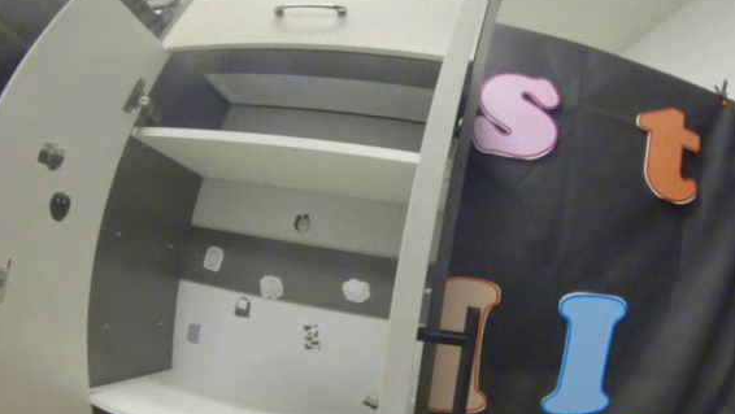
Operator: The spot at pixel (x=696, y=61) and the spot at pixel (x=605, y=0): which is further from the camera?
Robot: The spot at pixel (x=605, y=0)
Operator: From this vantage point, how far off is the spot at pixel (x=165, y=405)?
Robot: Around 53.9 cm
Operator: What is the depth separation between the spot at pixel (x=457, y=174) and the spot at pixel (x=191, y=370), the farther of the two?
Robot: Around 28.1 cm
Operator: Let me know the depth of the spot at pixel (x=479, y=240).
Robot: Around 76.6 cm
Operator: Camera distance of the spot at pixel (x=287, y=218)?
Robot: Around 77.0 cm
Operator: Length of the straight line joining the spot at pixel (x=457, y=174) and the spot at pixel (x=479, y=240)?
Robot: Around 35.5 cm
